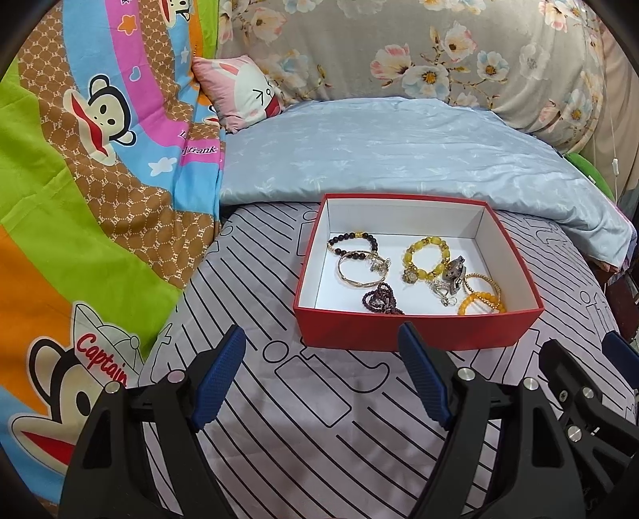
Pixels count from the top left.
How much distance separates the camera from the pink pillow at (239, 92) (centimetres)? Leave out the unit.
70.7
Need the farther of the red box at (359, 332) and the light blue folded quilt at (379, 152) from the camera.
light blue folded quilt
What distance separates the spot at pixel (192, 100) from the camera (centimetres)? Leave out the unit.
58.0
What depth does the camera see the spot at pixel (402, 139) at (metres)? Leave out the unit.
0.560
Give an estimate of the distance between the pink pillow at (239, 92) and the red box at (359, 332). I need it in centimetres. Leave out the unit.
90.0
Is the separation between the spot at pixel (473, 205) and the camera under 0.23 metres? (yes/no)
no
